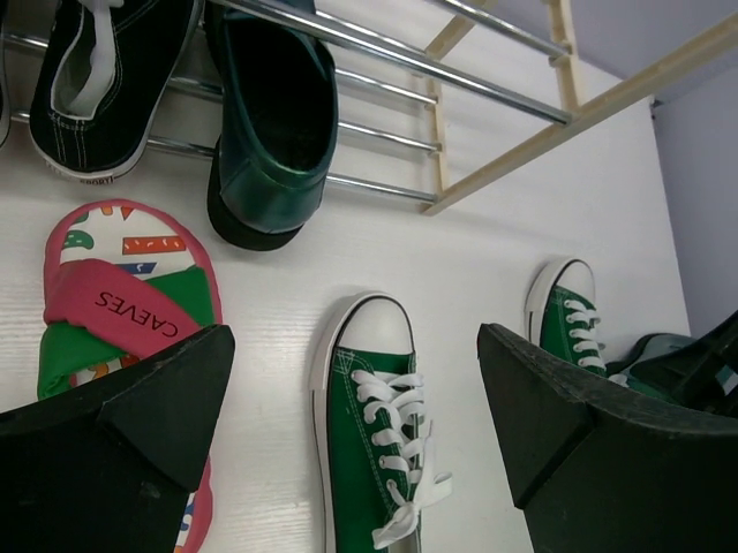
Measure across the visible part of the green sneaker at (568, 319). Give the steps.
Real size ≈ 8.0 cm
Opposite edges: (526, 325), (597, 315)
Size in the image = √((597 − 526)² + (325 − 315)²) = 72 px
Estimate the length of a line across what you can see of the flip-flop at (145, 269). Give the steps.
Real size ≈ 11.3 cm
Opposite edges: (45, 310), (202, 247)
Size in the image = √((202 − 45)² + (310 − 247)²) = 169 px
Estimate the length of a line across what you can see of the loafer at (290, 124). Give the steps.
Real size ≈ 7.5 cm
Opposite edges: (223, 126), (337, 124)
Size in the image = √((337 − 223)² + (126 − 124)²) = 114 px
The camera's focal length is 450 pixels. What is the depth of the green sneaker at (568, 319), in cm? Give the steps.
Depth = focal length × real size / size in the image = 450 × 8.0 / 72 = 50.0 cm
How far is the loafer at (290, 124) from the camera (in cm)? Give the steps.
Depth = focal length × real size / size in the image = 450 × 7.5 / 114 = 29.6 cm
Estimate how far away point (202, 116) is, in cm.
38.6
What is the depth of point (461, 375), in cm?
46.5
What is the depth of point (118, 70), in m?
0.274
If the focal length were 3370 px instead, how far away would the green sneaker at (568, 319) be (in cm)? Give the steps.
Depth = focal length × real size / size in the image = 3370 × 8.0 / 72 = 374.4 cm
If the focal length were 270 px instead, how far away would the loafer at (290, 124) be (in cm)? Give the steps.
Depth = focal length × real size / size in the image = 270 × 7.5 / 114 = 17.8 cm
